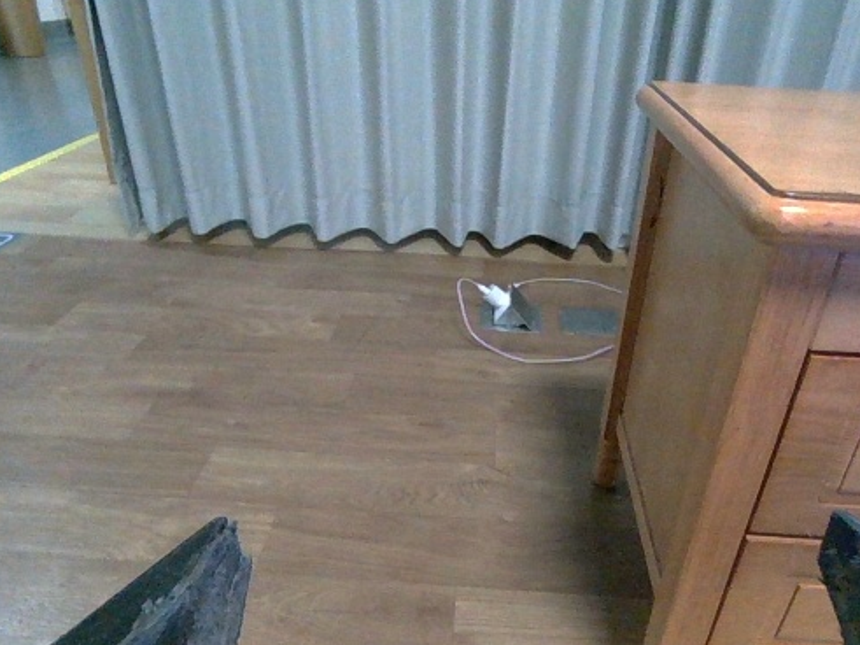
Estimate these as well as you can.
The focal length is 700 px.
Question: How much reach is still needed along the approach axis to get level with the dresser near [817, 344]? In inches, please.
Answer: Approx. 12.0 inches.

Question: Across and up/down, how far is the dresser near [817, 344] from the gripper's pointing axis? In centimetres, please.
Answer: 21.0 centimetres to the right / 11.2 centimetres down.

